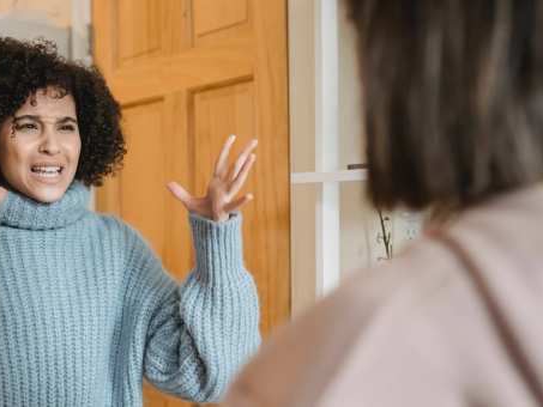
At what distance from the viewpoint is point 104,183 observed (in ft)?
6.49

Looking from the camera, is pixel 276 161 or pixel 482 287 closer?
pixel 482 287

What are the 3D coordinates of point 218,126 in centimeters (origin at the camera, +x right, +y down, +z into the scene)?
(-12, -17, 164)

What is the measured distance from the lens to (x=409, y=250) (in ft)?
1.23

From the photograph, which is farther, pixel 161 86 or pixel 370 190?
pixel 161 86

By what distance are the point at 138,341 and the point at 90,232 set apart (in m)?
0.21

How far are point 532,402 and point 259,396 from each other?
0.13m

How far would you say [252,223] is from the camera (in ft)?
5.11

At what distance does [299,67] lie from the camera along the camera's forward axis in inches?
57.6

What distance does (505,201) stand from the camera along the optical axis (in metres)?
0.37

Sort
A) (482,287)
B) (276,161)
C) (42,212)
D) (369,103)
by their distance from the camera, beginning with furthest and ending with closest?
1. (276,161)
2. (42,212)
3. (369,103)
4. (482,287)

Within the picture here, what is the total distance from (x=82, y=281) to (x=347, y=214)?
1.87 ft

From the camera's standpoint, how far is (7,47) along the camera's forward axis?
4.33 ft

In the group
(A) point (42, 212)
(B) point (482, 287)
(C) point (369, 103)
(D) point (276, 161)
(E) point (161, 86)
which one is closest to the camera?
(B) point (482, 287)

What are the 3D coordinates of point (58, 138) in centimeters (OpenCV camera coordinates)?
(-37, -11, 124)

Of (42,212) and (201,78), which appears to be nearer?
(42,212)

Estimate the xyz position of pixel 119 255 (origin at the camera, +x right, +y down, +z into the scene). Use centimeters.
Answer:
(-28, 9, 130)

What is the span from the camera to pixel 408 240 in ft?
4.78

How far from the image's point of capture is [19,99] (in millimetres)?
1236

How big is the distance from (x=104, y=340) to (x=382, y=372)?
96cm

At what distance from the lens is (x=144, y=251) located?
1331mm

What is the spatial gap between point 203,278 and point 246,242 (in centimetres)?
37
